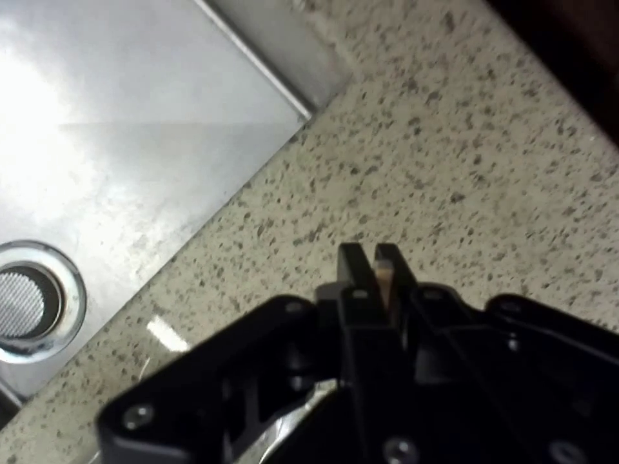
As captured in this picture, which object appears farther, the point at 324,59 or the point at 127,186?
the point at 127,186

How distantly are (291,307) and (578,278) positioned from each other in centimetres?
26.0

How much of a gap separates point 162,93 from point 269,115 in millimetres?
101

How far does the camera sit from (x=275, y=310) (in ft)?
0.39

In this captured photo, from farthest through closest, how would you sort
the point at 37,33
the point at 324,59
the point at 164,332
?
the point at 37,33, the point at 324,59, the point at 164,332

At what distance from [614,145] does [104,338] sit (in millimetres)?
344

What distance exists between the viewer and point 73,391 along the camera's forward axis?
28.1 cm

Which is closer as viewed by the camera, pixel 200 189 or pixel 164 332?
pixel 164 332

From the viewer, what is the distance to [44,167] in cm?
42.5

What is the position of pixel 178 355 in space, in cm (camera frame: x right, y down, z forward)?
(-8.1, 7.6, 28.8)

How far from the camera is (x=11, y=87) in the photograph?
0.42m

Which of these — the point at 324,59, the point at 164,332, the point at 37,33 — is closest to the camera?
the point at 164,332

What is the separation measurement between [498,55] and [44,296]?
1.321 ft

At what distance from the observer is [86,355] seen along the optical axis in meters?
0.28

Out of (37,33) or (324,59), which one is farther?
(37,33)

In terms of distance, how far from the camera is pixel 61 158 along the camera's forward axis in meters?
0.43

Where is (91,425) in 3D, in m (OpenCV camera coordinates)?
(-0.133, 0.118, 0.283)

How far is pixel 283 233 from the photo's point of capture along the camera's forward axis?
29.1 cm

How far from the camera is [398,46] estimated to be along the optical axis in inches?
11.51

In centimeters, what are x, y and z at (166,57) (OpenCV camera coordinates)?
(-13.1, -16.1, 42.8)

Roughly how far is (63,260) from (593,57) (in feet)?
4.16

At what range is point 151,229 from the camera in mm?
435

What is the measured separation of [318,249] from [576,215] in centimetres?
16.6
